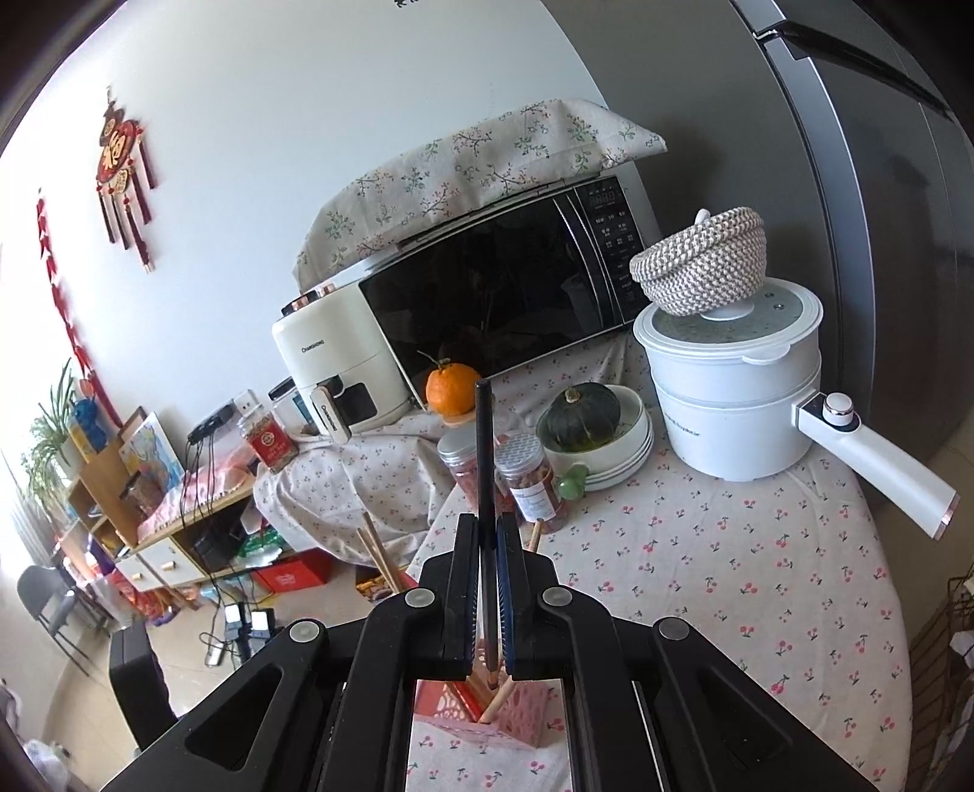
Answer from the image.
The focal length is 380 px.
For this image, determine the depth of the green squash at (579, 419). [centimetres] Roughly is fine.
46 centimetres
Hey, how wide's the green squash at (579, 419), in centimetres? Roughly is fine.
10 centimetres
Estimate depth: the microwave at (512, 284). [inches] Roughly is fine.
22 inches
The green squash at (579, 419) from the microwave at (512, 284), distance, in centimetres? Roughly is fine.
24 centimetres
